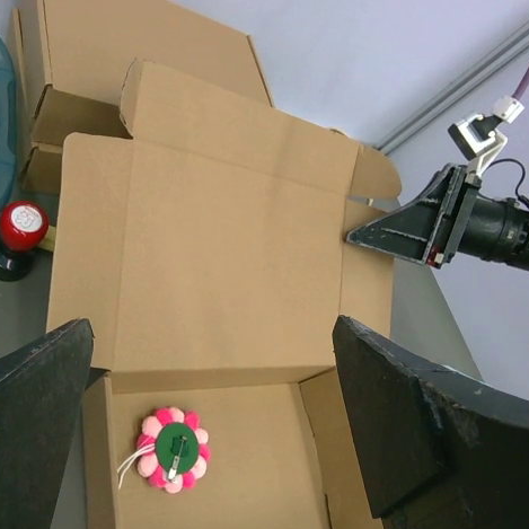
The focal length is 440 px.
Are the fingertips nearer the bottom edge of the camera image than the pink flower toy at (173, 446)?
no
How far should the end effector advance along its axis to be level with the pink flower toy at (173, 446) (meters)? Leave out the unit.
0.048
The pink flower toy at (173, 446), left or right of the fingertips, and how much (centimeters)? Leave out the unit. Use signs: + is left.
+3.1
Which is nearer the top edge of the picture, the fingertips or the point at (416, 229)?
the point at (416, 229)
